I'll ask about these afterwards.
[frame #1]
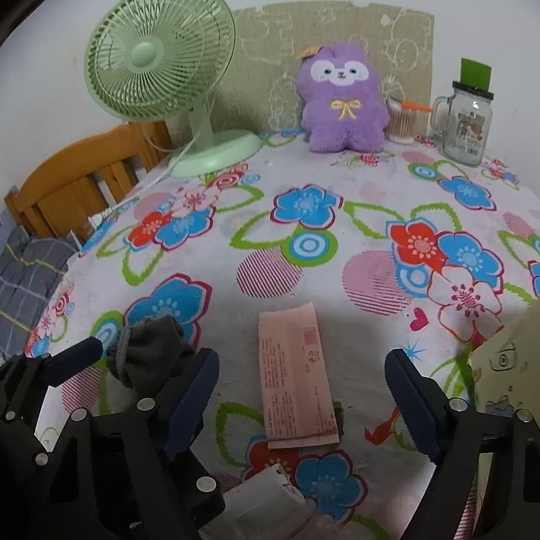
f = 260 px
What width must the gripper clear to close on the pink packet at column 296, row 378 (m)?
about 0.040 m
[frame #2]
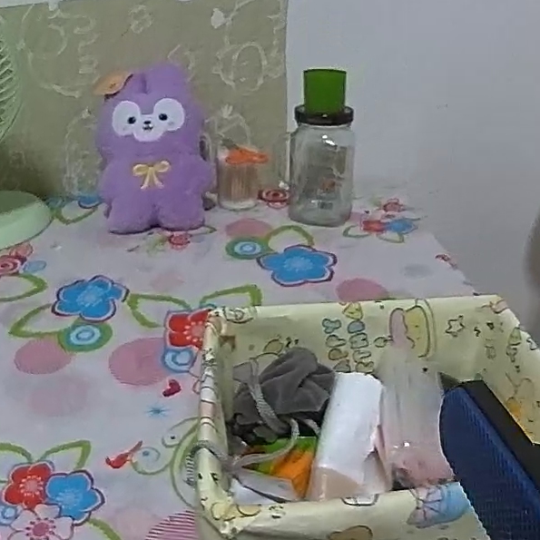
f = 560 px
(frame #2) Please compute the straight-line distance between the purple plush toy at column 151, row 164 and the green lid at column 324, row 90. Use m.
about 0.223 m
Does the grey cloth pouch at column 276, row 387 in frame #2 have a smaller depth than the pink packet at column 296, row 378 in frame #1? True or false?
false
